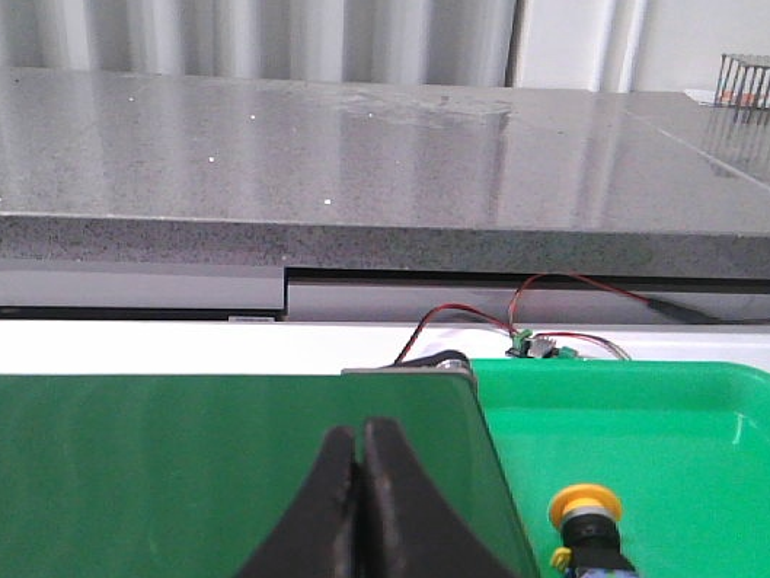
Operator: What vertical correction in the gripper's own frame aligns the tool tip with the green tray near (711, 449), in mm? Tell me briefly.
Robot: Shift 195 mm down.
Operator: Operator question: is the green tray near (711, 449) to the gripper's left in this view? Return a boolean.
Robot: false
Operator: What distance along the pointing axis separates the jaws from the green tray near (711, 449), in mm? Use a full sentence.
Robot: Along where the gripper points, the separation between its tips and the green tray near (711, 449) is 306 mm.
